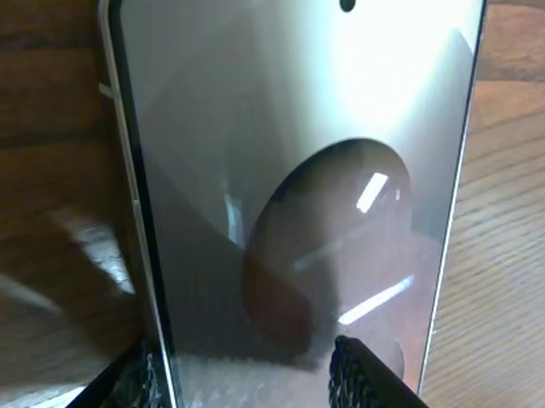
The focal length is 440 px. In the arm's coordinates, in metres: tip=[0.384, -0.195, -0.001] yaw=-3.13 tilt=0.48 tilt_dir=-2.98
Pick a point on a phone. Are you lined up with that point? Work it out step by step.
Phone: pixel (292, 68)
Where the gripper would land: (247, 356)
Gap right in the picture ≈ 0.009 m
Gap up in the picture ≈ 0.061 m
Picture right, in the arm's axes = (cos(yaw), sin(yaw)) = (cos(-3.13), sin(-3.13)) = (-1.000, -0.012)
Picture up, in the arm's axes = (-sin(yaw), cos(yaw)) = (0.012, -1.000)
Move = gap right × picture right + gap up × picture up = 0.009 × (-1.000, -0.012) + 0.061 × (0.012, -1.000) = (-0.008, -0.061) m
Target = tip + move = (0.384, -0.195) + (-0.008, -0.061) = (0.376, -0.256) m
Distance to move = √((-0.008)² + (-0.061)²) = 0.062 m
Lined up (within 0.02 m)? 0.062 ≥ 0.02, so no
